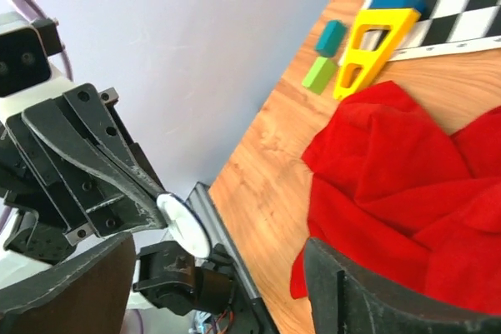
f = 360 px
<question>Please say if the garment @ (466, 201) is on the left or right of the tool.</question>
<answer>right</answer>
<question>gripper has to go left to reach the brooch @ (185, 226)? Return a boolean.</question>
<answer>true</answer>
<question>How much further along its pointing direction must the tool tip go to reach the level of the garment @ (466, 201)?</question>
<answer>about 0.101 meters</answer>
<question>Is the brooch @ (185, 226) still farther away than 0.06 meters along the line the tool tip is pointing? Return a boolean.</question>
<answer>false</answer>
